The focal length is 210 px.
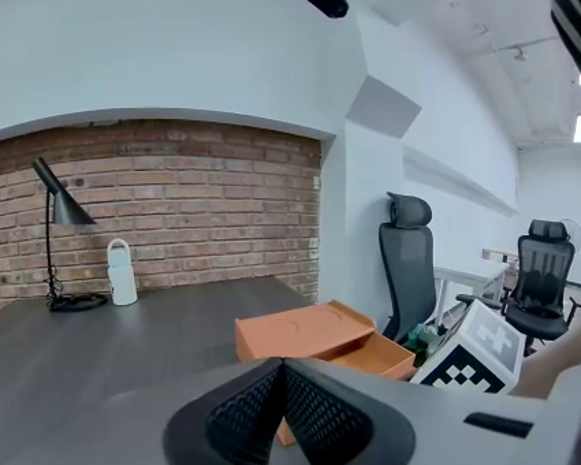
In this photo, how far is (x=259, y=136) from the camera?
93.4 cm

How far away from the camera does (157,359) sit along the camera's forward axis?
0.340 metres

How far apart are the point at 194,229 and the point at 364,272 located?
32.51 inches

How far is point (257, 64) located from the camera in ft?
2.504

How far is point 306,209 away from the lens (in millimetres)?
1070

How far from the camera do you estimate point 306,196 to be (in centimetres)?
106.5

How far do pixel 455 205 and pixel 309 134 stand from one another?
6.467 feet

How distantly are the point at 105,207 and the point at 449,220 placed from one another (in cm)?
266.9

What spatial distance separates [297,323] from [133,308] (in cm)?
57.6

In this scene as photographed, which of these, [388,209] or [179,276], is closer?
[179,276]

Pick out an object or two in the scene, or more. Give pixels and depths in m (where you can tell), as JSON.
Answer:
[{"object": "desk lamp", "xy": [59, 200]}, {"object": "box", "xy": [311, 334], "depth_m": 0.350}, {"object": "white bottle", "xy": [122, 274], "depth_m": 0.586}]

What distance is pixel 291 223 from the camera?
103.4cm

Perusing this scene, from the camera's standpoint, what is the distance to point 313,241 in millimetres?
1099

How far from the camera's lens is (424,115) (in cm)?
138.8

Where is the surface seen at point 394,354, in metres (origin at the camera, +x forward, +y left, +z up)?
(0.315, -0.193, -0.221)

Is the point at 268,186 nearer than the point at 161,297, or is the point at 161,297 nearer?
the point at 161,297

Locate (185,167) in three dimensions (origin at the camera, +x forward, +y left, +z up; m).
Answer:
(0.801, 0.438, 0.279)
